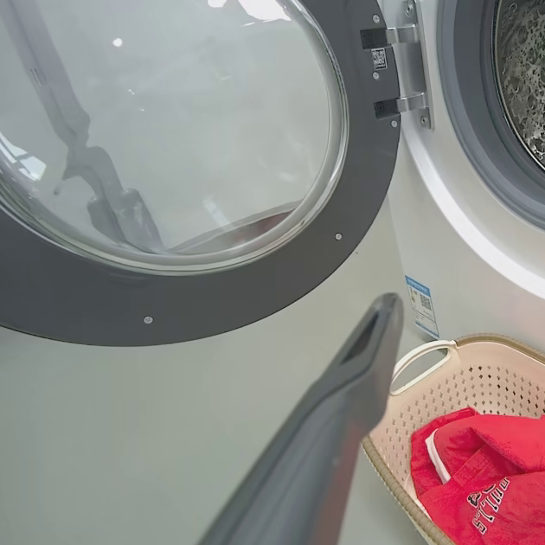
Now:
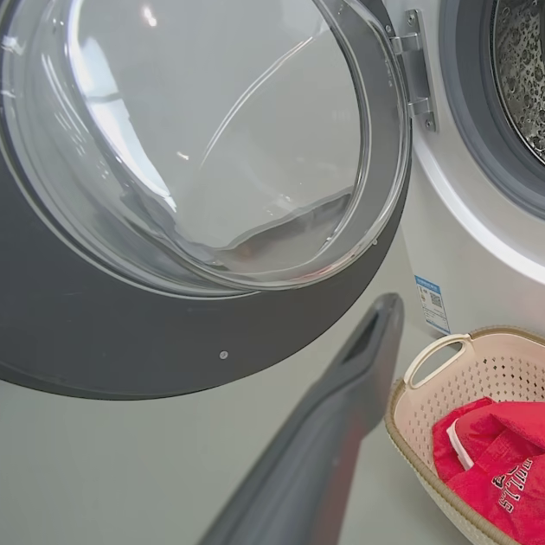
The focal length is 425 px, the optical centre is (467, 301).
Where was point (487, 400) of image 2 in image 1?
[470, 410]
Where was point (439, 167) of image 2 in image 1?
[433, 166]
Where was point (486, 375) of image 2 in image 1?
[471, 383]
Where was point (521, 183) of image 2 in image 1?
[516, 188]
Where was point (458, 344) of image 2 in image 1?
[444, 350]
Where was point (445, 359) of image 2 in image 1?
[429, 365]
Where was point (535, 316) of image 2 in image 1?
[525, 325]
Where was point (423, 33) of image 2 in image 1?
[421, 25]
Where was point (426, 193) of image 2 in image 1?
[418, 191]
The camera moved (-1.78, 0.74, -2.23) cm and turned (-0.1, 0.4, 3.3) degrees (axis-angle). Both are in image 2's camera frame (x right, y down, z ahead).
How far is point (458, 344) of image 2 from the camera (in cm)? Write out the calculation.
Same point in image 1: (444, 350)
Lens distortion: small
Without the rotation = (444, 350) rotated by (0.1, -0.4, -3.3) degrees = (444, 351)
Parallax in x = 444 - 458 = -14 px
Pixels from centre = 444 - 467 = -23 px
Depth = (focal length * move right - pixels from centre * move ahead) / parallax = (425 * (-1.78) - (-23) * (-2.23)) / (-14) = (-756.5 - 51.29) / (-14) = -807.79 / (-14) = 57.7 cm
